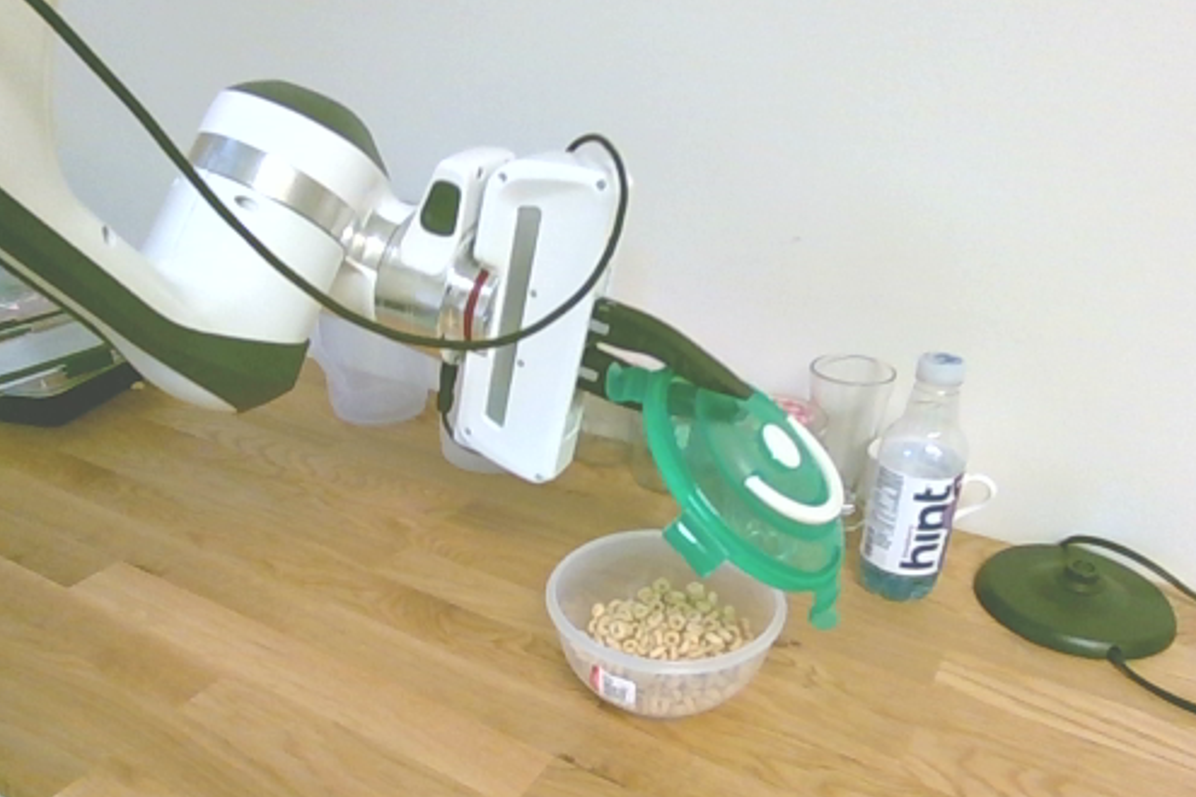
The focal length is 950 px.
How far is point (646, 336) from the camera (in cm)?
54.4
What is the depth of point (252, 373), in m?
0.500
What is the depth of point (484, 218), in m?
0.534
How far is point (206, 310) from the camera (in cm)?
47.7
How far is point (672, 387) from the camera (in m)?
0.550
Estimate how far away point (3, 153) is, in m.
0.352
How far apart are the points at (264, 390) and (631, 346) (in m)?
0.206
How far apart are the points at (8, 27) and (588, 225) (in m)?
0.279
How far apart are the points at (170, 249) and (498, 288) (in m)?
0.180
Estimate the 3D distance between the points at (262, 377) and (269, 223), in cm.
8.0
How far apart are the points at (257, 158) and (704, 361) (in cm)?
26.2
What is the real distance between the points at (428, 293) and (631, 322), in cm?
11.9
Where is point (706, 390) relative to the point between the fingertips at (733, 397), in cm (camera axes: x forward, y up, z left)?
-0.7, 0.3, 1.6
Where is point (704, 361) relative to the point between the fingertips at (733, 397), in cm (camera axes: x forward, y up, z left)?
-0.2, 2.1, 1.7
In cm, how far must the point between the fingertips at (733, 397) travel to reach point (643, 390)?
5.2
